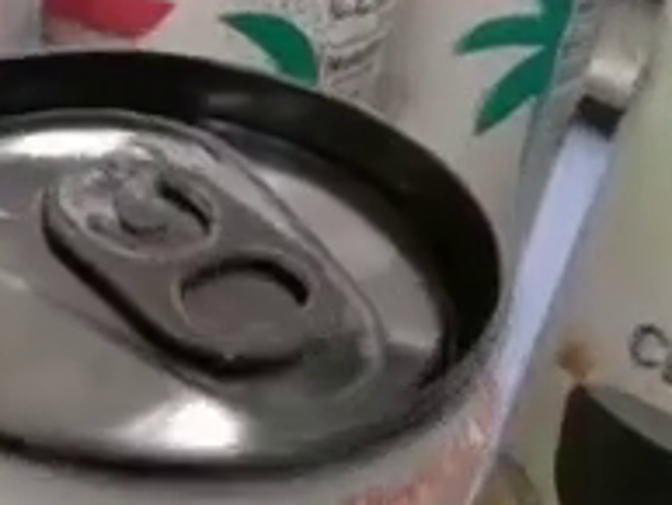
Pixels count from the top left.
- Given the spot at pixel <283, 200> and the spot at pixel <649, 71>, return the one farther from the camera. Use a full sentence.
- Between the spot at pixel <283, 200> and the spot at pixel <649, 71>, the more distant from the lens is the spot at pixel <649, 71>.
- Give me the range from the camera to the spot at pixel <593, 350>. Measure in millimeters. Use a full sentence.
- Seen from the camera, the spot at pixel <593, 350> lies at a depth of 195 mm.
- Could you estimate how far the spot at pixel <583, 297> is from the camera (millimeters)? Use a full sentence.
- The z-distance from the camera to the spot at pixel <583, 297> is 197 mm.
